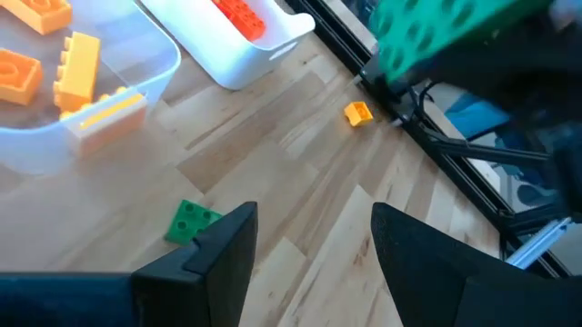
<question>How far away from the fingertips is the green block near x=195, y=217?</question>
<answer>175 mm</answer>
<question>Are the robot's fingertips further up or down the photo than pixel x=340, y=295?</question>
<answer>up</answer>
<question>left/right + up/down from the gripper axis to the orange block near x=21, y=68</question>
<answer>222 mm to the left, then 49 mm up</answer>
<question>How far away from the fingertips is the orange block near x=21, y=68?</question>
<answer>268 mm</answer>
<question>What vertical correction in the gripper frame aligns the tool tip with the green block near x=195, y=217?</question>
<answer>73 mm down</answer>
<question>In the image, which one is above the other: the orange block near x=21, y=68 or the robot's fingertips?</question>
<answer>the orange block near x=21, y=68</answer>
